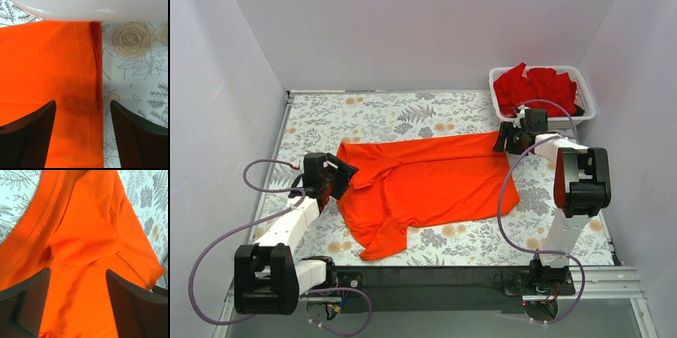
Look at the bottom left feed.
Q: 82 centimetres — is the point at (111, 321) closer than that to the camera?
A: yes
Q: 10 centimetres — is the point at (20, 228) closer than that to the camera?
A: no
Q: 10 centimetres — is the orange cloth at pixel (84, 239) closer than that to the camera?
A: no
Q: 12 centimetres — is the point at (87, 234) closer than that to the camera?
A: no
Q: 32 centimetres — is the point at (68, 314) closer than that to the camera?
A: yes
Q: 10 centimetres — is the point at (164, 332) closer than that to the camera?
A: yes
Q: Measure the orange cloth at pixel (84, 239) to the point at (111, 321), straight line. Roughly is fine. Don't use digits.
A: twenty-eight centimetres
